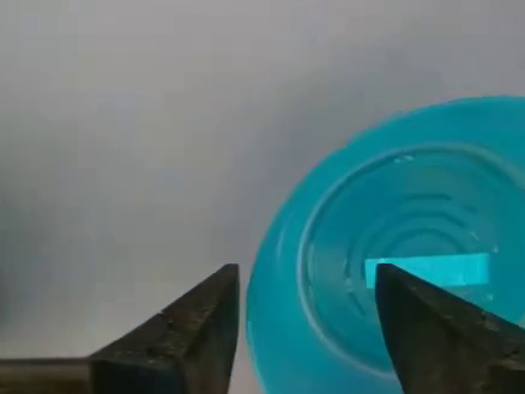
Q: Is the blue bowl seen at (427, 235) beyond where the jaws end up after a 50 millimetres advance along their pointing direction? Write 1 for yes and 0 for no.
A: 0
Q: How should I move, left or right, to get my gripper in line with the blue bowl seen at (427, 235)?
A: My answer: right.
